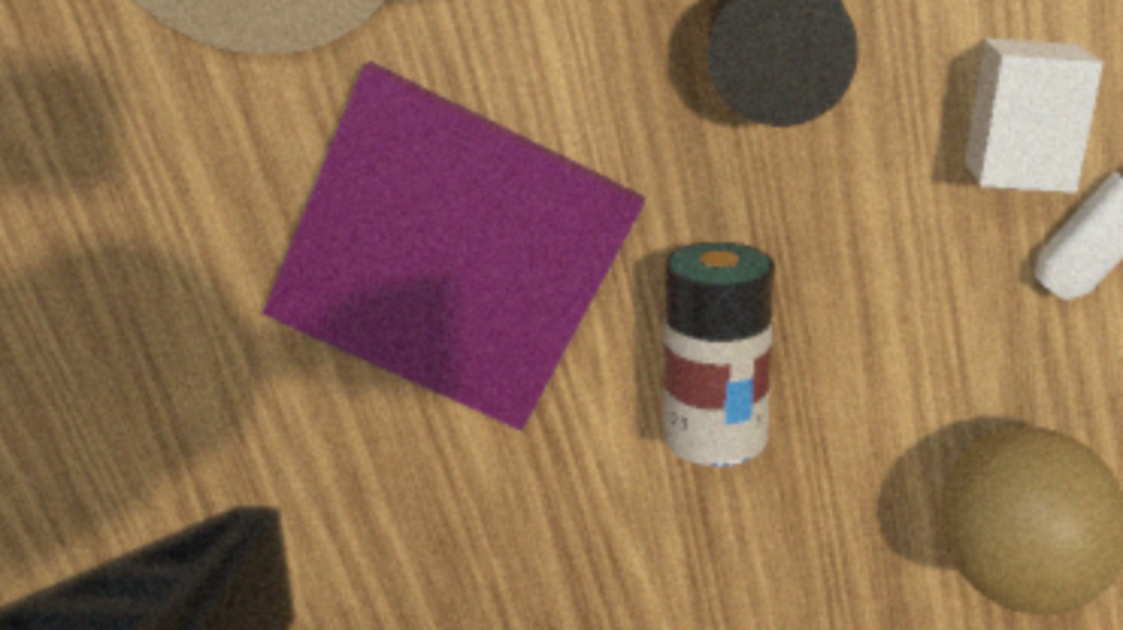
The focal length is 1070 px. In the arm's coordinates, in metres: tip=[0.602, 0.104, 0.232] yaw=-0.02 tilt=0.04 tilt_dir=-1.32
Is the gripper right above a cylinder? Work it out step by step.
Cylinder: pixel (782, 46)
Where the gripper would land: (729, 53)
Offset right in the image ≈ 0.014 m
Offset up in the image ≈ 0.002 m
Image right, in the arm's axes = (cos(yaw), sin(yaw)) = (cos(-0.02), sin(-0.02)) = (1.000, -0.020)
Image up, in the arm's axes = (-sin(yaw), cos(yaw)) = (0.020, 1.000)
Move = offset right · image right + offset up · image up = 0.014 · (1.000, -0.020) + 0.002 · (0.020, 1.000) = (0.014, 0.002) m
Target = tip + move = (0.602, 0.104) + (0.014, 0.002) = (0.616, 0.106) m
Length of the move = √(0.014² + 0.002²) = 0.014 m
Lined up (within 0.02 m)? 0.014 < 0.02, so yes
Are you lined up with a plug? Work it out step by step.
Plug: pixel (1109, 222)
Where the gripper would land: (729, 53)
Offset right in the image ≈ 0.112 m
Offset up in the image ≈ -0.052 m
Image right, in the arm's axes = (cos(yaw), sin(yaw)) = (cos(-0.02), sin(-0.02)) = (1.000, -0.020)
Image up, in the arm's axes = (-sin(yaw), cos(yaw)) = (0.020, 1.000)
Move = offset right · image right + offset up · image up = 0.112 · (1.000, -0.020) + (-0.052) · (0.020, 1.000) = (0.111, -0.054) m
Target = tip + move = (0.602, 0.104) + (0.111, -0.054) = (0.713, 0.050) m
Length of the move = √(0.111² + (-0.054)²) = 0.123 m
Lined up (within 0.02 m)? 0.123 ≥ 0.02, so no
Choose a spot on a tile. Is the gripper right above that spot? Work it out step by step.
Tile: pixel (449, 246)
Where the gripper would land: (729, 53)
Offset right in the image ≈ -0.086 m
Offset up in the image ≈ -0.066 m
Image right, in the arm's axes = (cos(yaw), sin(yaw)) = (cos(-0.02), sin(-0.02)) = (1.000, -0.020)
Image up, in the arm's axes = (-sin(yaw), cos(yaw)) = (0.020, 1.000)
Move = offset right · image right + offset up · image up = -0.086 · (1.000, -0.020) + (-0.066) · (0.020, 1.000) = (-0.087, -0.064) m
Target = tip + move = (0.602, 0.104) + (-0.087, -0.064) = (0.515, 0.040) m
Length of the move = √((-0.087)² + (-0.064)²) = 0.108 m
Lined up (within 0.02 m)? 0.108 ≥ 0.02, so no
